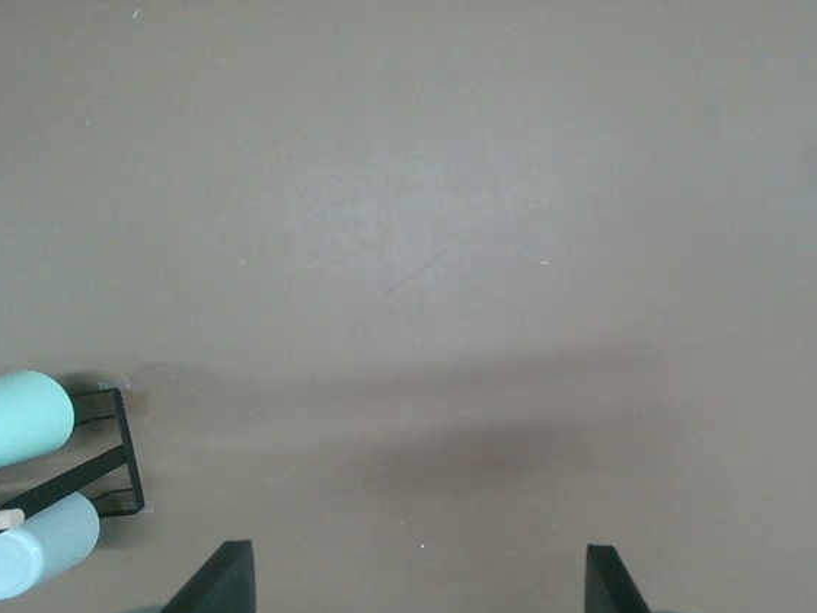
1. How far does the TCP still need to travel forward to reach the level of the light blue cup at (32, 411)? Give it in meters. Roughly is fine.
Something like 0.29 meters.
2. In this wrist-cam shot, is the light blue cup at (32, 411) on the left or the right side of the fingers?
It's left for the light blue cup at (32, 411).
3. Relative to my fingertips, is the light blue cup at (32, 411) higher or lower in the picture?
The light blue cup at (32, 411) is higher in the picture.
